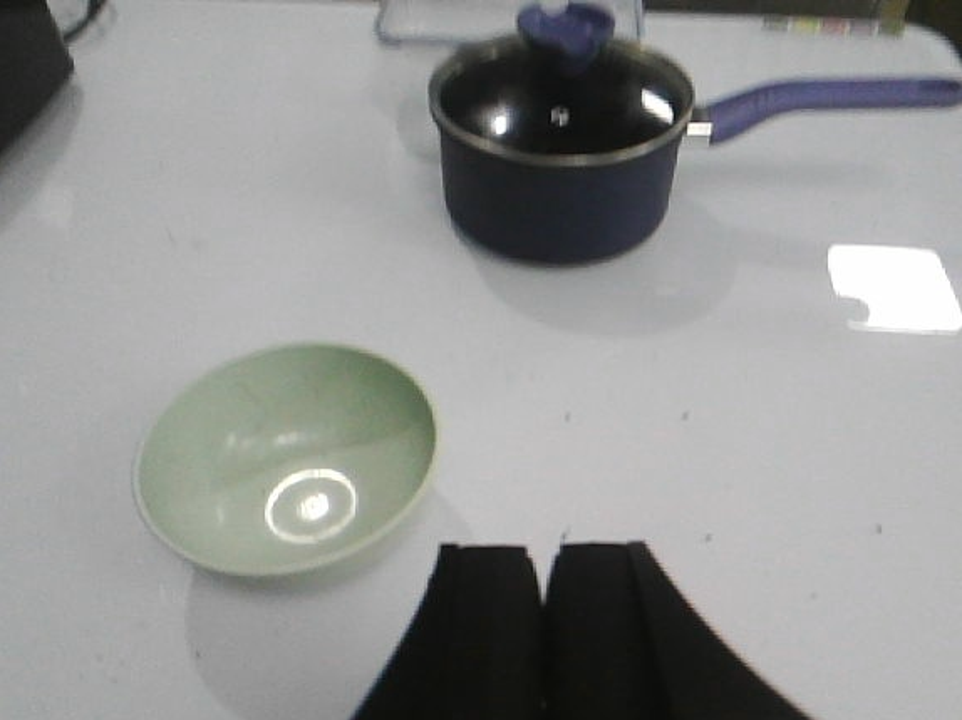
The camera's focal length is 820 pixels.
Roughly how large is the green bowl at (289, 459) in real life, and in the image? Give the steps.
Physical span: about 13.7 cm
Opposite edges: (136, 497), (435, 423)
Apparent span = sqrt((435 - 136)^2 + (497 - 423)^2) = 308 px
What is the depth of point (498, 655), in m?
0.088
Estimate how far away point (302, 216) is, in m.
0.594
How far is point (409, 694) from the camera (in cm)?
8.3
